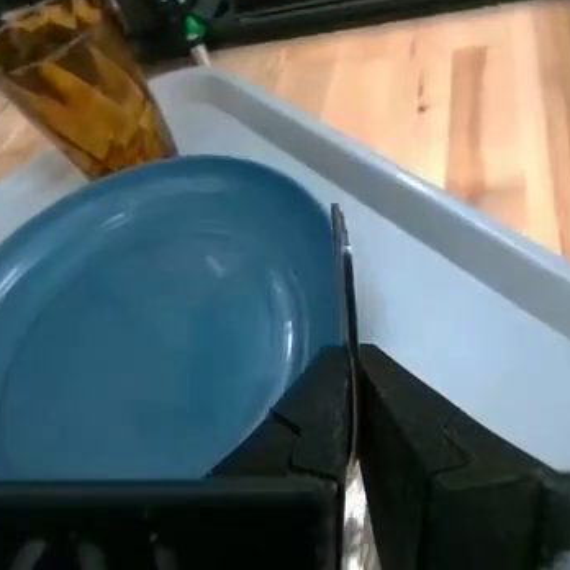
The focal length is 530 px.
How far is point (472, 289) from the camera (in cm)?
25.3
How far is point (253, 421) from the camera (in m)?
0.24
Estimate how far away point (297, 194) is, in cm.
27.8
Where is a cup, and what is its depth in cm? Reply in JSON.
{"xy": [56, 59], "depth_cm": 29.5}
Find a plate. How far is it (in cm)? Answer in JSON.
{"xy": [130, 331], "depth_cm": 29.2}
